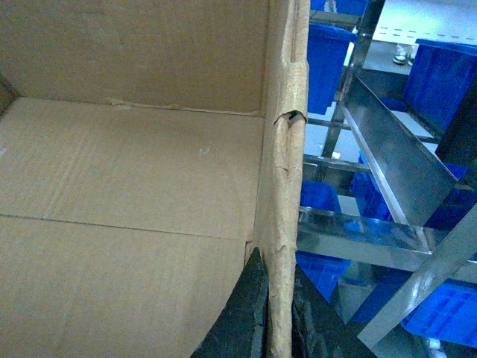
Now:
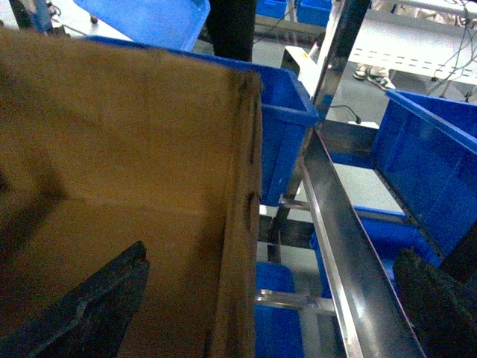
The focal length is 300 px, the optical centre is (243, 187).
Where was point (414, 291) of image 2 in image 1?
on the gripper
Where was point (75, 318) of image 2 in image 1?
on the gripper
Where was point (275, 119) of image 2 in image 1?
[326, 39]
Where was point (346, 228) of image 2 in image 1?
[378, 119]
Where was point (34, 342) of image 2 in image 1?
on the gripper
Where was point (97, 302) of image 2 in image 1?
on the gripper
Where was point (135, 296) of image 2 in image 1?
on the gripper
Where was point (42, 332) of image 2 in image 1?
on the gripper
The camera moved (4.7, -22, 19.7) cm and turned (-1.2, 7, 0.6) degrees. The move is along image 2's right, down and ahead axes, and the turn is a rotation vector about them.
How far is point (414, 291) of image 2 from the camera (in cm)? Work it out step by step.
Same point in image 1: it moves with the camera, so can't triangulate
Depth ≈ 8.6 cm
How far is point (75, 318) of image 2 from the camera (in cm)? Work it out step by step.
Same point in image 1: it moves with the camera, so can't triangulate
Depth ≈ 6.6 cm
